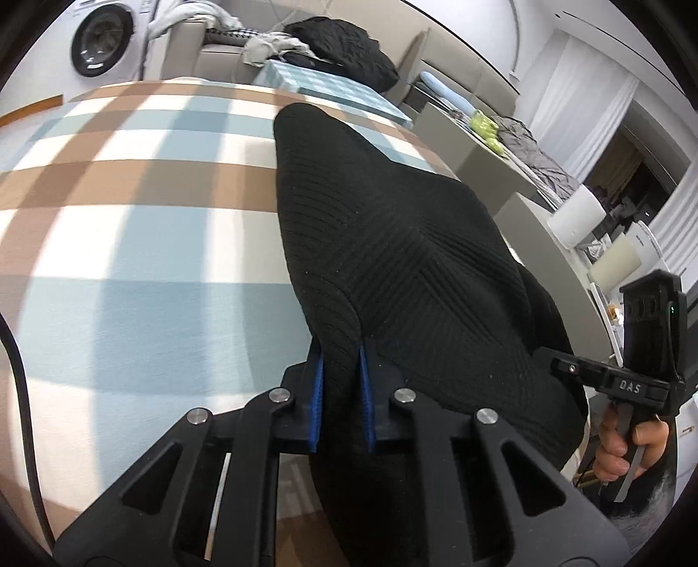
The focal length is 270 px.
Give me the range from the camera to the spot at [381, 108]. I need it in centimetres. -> About 104 cm from the camera.
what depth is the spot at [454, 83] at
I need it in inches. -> Roughly 93 in from the viewpoint.
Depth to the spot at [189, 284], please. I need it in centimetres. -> About 15 cm from the camera.
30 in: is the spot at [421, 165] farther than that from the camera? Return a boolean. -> False
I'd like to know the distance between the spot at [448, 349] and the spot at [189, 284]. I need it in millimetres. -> roughly 168 mm
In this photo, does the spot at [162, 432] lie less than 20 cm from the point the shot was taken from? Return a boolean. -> True
